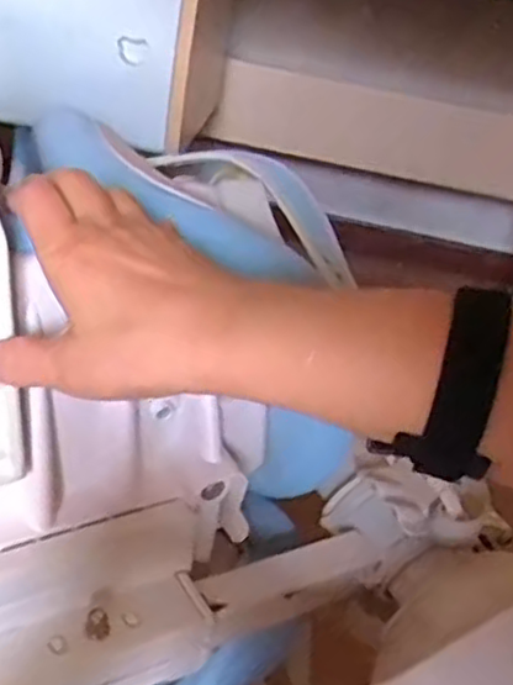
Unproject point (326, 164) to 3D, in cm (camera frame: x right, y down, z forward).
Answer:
(13.7, -35.1, 161.6)

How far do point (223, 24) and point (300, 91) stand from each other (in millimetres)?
269

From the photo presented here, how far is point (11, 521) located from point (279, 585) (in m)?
0.173

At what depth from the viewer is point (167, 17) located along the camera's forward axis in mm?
946

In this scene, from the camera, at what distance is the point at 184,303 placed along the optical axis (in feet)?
1.050

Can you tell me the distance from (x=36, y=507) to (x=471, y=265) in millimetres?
1406

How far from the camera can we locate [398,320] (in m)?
0.295

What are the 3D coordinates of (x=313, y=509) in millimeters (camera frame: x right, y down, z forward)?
(41, 121, 596)

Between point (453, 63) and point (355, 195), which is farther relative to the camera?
point (355, 195)

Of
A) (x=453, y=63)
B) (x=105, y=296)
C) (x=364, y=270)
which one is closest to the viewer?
(x=105, y=296)

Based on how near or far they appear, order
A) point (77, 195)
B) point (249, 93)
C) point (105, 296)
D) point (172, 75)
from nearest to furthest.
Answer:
point (105, 296)
point (77, 195)
point (172, 75)
point (249, 93)

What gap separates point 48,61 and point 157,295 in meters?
0.780

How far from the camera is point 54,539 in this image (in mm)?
431

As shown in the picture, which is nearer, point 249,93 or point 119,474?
point 119,474

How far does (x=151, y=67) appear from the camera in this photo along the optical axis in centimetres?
98.0

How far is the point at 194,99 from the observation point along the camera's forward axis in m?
1.226

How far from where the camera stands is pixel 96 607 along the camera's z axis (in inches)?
17.46

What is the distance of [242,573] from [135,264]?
23.5 centimetres

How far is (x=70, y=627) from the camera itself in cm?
43.5

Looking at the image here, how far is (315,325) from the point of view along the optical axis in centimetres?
29.9

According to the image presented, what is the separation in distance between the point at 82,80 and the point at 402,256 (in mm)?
915

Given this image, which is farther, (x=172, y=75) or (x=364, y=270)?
(x=364, y=270)

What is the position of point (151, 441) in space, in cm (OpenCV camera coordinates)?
(-5.9, 5.6, 45.9)
